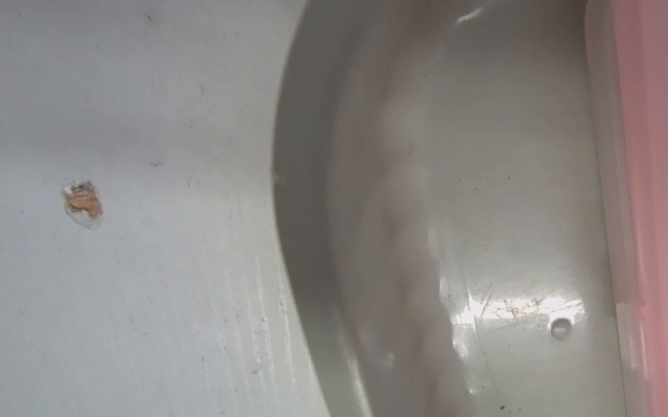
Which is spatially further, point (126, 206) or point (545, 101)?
point (126, 206)

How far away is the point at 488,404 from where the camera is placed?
175mm

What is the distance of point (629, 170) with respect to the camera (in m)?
0.109

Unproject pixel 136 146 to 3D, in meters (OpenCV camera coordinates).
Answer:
(-0.052, -0.016, 0.145)

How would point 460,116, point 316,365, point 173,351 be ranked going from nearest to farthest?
point 316,365
point 460,116
point 173,351

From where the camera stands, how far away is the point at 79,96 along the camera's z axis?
14.1 centimetres

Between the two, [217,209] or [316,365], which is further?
[217,209]

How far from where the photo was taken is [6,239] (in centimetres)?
15.9

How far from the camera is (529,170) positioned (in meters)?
0.139

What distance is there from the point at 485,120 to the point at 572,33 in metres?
0.034

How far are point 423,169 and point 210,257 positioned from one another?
0.070 m

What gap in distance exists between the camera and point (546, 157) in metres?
0.137

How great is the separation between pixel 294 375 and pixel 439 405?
0.052m

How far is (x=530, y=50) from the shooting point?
0.124 m

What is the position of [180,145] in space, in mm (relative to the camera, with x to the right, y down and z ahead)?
(-41, -17, 144)

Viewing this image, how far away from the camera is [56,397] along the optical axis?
179 millimetres

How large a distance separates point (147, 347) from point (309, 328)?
0.265 feet

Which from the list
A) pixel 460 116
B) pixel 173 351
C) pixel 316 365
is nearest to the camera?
pixel 316 365

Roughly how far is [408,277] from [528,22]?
0.080 metres

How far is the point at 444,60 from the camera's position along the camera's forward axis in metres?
0.127

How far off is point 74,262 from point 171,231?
0.029 metres

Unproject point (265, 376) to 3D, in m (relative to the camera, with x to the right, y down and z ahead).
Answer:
(-0.021, 0.055, 0.173)

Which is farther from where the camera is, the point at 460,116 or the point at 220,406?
the point at 220,406
